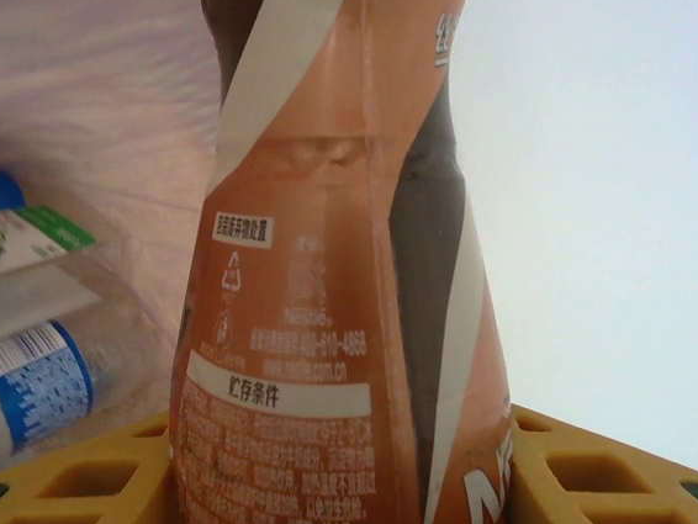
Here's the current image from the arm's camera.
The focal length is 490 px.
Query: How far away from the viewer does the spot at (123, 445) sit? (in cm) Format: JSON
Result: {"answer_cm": 7.4}
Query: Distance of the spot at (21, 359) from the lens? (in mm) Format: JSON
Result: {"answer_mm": 228}
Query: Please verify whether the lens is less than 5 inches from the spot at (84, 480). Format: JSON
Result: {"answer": true}
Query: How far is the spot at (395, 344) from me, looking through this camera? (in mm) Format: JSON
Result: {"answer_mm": 54}
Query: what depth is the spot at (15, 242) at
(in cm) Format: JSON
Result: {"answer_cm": 23.1}
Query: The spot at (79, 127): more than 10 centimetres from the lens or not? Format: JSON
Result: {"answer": true}
